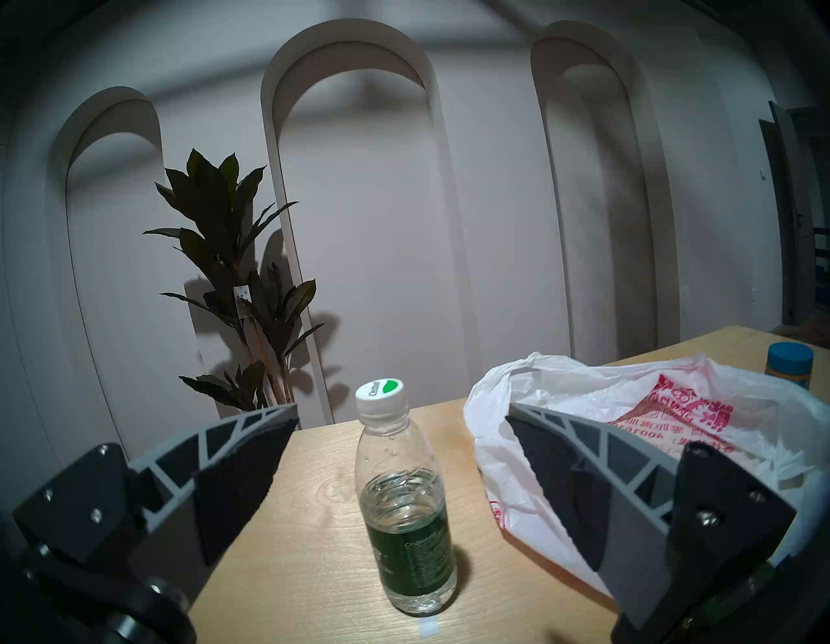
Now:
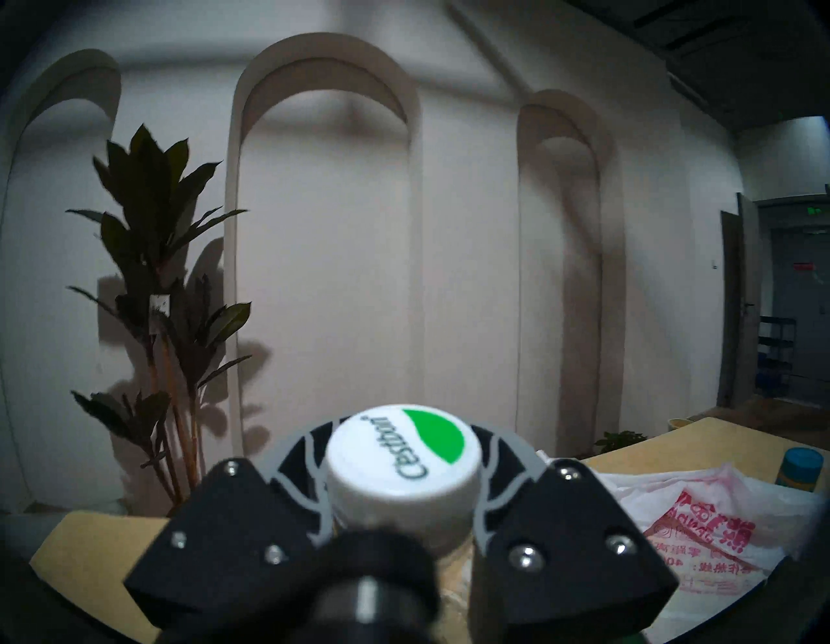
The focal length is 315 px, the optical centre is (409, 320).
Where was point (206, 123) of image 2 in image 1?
[242, 132]
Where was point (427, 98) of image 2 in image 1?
[437, 58]
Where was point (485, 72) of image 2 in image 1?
[489, 19]
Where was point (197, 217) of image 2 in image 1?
[256, 216]
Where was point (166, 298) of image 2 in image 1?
[246, 287]
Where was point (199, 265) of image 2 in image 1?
[266, 255]
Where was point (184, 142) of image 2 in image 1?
[233, 156]
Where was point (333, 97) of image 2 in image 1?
[349, 79]
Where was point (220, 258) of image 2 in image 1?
[282, 247]
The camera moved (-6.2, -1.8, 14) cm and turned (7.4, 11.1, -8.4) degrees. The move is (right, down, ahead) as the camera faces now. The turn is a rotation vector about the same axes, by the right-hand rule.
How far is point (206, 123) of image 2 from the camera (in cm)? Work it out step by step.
Same point in image 1: (242, 132)
Lens distortion: too large to triangulate
Depth by eye: about 107.7 cm
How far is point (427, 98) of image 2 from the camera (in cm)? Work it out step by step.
Same point in image 1: (437, 58)
Lens distortion: too large to triangulate
Depth by eye: about 134.3 cm
